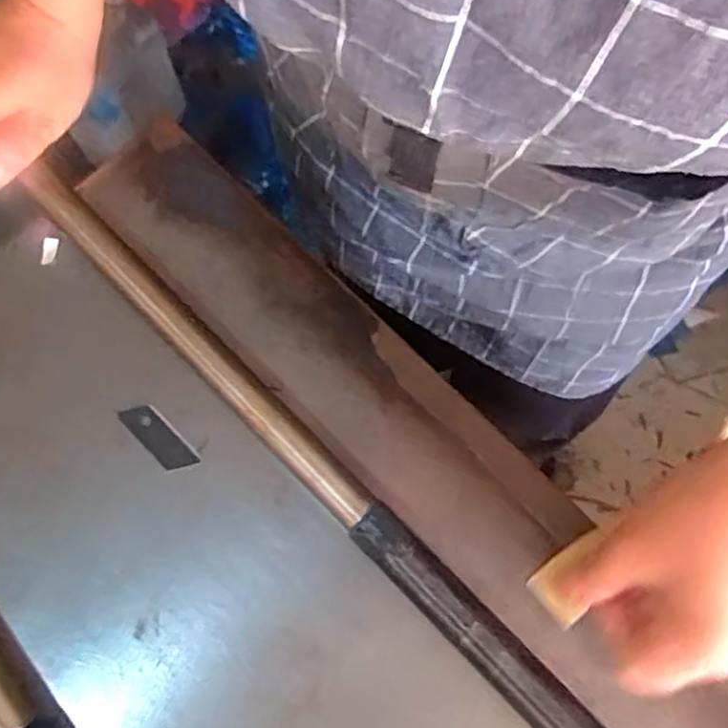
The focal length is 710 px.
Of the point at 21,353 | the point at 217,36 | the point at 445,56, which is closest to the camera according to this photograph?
the point at 445,56

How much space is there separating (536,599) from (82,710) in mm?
222

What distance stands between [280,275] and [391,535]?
0.155 metres

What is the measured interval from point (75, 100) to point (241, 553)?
0.889 ft

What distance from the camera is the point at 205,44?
1.375 meters

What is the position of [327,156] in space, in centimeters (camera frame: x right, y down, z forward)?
(-2.5, -13.7, 47.3)

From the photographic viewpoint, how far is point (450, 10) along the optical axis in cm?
20.2

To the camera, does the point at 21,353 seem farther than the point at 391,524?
Yes

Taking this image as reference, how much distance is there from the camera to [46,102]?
38.9 centimetres

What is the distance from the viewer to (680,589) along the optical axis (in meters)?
0.289

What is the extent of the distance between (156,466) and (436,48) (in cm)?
24.4

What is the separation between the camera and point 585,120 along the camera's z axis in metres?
0.214

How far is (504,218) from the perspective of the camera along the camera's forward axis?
394mm

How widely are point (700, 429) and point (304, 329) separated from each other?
92.3 centimetres

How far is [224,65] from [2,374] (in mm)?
1148

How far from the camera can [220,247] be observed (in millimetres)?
402

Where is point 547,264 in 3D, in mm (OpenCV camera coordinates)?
(114, -62, 448)

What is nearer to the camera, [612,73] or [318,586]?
[612,73]

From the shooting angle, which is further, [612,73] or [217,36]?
[217,36]

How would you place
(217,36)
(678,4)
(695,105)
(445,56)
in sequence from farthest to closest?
(217,36)
(445,56)
(695,105)
(678,4)

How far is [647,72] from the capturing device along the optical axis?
18.9 cm

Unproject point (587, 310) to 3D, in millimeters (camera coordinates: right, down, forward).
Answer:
(157, -37, 512)

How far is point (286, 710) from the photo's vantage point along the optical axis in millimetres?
335
